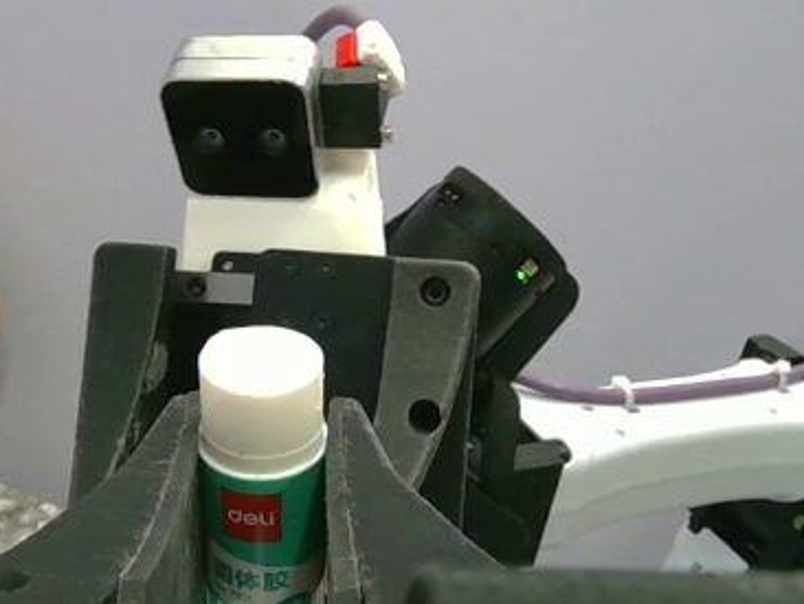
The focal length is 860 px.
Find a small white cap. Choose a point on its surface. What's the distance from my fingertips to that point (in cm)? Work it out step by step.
Where the fingertips would meet: pixel (271, 418), depth ≈ 14.9 cm
Small white cap: pixel (262, 374), depth ≈ 11.6 cm
Ahead = object depth - fingertip depth = 11.6 - 14.9 = -3.3 cm
Right of the fingertips ≈ 0.0 cm
Down from the fingertips ≈ -1.0 cm
Distance = √(ahead² + right² + down²) = √((-3.3)² + 0.0² + (-1.0)²) = 3.4 cm
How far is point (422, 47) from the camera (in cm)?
69.0
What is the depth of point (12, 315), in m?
0.810
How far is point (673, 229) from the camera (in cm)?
71.7
